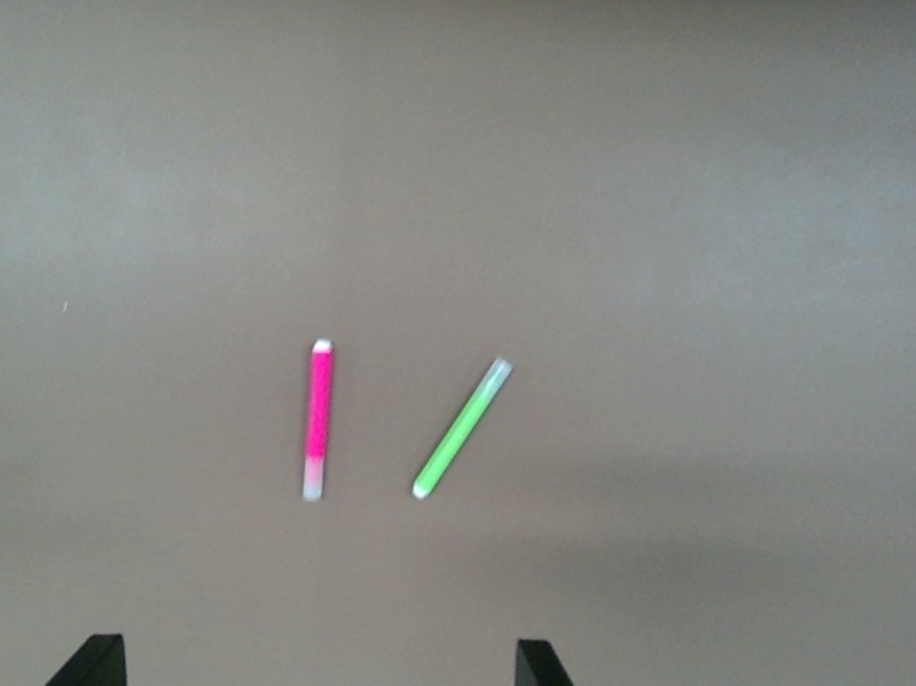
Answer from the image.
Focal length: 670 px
Which sideways error, left or right from the camera's view, does the gripper have when the green pen seen at x=498, y=373 is the reference?
Answer: left
If the green pen seen at x=498, y=373 slid steadily leftward across the picture while the pink pen seen at x=323, y=350 stayed put, would their side-to-side gap shrink at first?
Answer: yes
